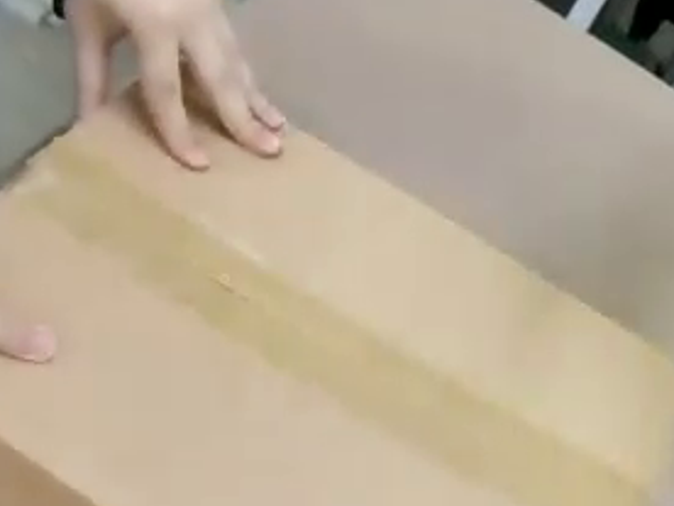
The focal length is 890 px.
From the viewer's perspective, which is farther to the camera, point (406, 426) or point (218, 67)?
point (218, 67)

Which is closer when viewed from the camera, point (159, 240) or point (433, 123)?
point (159, 240)

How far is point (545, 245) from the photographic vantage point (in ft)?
2.162

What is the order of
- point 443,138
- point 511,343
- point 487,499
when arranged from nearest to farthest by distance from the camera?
point 487,499 → point 511,343 → point 443,138

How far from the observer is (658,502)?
20.93 inches

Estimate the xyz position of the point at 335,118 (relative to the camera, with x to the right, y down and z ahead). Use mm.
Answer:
(-2, -105, 687)

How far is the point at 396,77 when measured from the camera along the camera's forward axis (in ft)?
2.451

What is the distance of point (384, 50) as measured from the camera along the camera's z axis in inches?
30.31

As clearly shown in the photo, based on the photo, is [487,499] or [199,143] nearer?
[487,499]

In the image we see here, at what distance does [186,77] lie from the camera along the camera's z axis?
1.568 ft

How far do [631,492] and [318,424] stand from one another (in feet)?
0.510

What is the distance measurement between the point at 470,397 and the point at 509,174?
32.9 cm

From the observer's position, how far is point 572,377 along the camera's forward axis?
43.7 centimetres

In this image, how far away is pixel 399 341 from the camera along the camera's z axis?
1.386 ft

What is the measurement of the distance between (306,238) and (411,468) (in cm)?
13.2

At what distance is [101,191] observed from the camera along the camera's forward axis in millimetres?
431

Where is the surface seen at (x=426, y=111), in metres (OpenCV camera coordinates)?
(0.072, -0.118, 0.727)

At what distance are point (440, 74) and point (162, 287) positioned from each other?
0.436m

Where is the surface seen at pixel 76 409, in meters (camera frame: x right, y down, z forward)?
(-0.108, 0.062, 0.352)

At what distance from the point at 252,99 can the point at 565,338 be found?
212 millimetres

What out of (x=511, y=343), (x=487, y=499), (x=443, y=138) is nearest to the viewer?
(x=487, y=499)

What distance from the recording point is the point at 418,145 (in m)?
0.693

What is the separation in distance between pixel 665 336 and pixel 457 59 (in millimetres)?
318
